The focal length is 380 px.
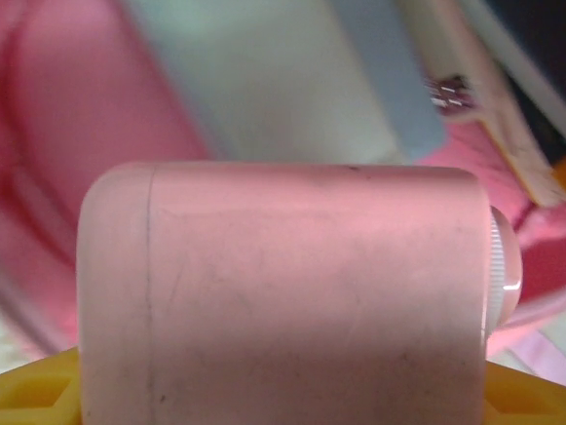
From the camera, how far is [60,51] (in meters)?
0.162

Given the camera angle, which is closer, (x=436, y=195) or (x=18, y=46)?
(x=436, y=195)

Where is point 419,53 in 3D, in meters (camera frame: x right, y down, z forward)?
(0.074, -0.087, 0.212)

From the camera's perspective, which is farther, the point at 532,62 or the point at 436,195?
the point at 532,62

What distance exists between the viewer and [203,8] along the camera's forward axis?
0.515 feet

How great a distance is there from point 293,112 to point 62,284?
5.62 inches

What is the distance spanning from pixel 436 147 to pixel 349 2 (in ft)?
0.263

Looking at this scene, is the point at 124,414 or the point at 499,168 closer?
the point at 124,414

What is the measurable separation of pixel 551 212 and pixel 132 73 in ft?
0.838

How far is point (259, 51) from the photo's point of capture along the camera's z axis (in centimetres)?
16.4

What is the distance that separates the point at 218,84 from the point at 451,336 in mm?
135

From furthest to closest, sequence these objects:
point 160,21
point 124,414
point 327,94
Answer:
point 327,94
point 160,21
point 124,414

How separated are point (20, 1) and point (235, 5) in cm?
9.0

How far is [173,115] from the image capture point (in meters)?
0.169

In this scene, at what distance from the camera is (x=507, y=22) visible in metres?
0.191

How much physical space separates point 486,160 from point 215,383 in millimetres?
237

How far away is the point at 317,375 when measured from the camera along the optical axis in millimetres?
56

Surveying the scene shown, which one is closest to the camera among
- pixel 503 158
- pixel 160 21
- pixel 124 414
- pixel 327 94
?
pixel 124 414

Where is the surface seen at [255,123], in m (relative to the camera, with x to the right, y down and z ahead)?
(-0.012, -0.038, 0.164)

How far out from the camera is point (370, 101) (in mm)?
180

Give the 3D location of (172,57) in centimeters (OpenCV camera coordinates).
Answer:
(-4.5, -6.3, 15.5)

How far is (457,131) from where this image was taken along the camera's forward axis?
0.770 ft

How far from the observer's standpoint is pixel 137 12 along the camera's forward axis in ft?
0.497
